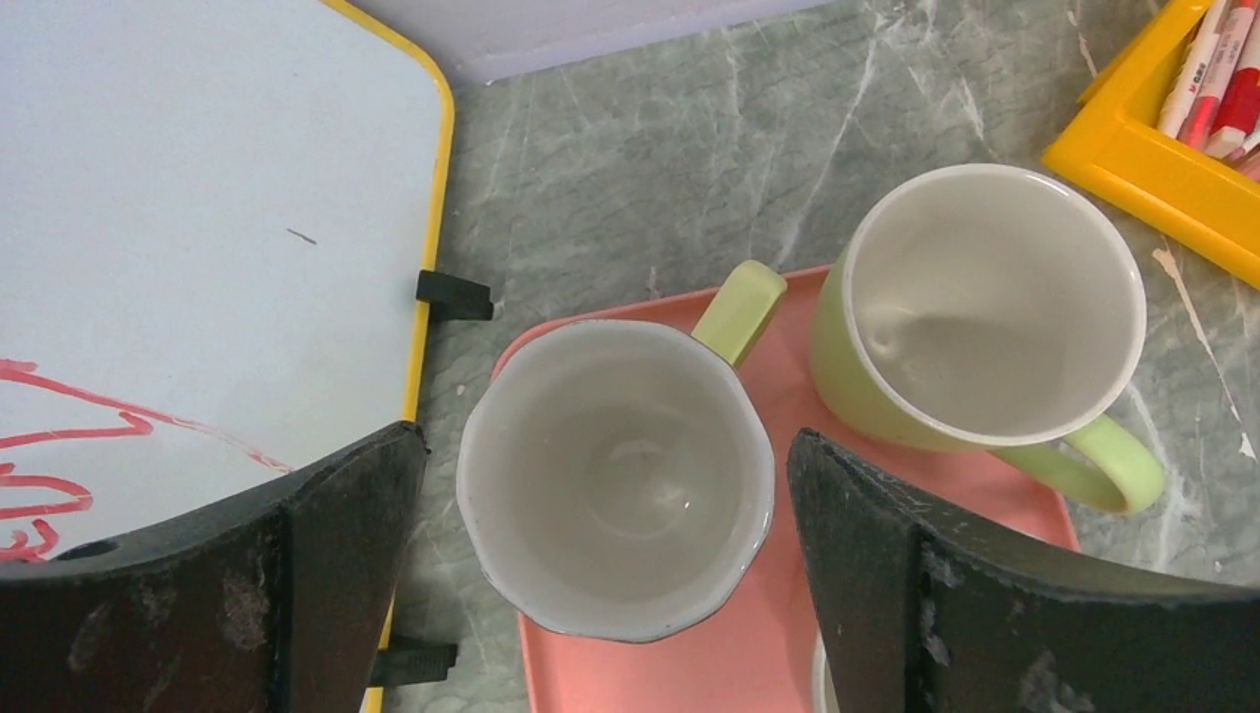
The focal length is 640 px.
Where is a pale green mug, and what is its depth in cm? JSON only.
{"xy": [982, 318], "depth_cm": 23.2}
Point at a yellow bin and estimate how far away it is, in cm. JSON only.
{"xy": [1143, 171], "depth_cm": 24.7}
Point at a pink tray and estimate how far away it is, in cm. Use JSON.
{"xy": [728, 667], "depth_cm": 25.7}
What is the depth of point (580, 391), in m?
0.187
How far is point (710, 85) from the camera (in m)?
0.314
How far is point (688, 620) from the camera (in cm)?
15.3
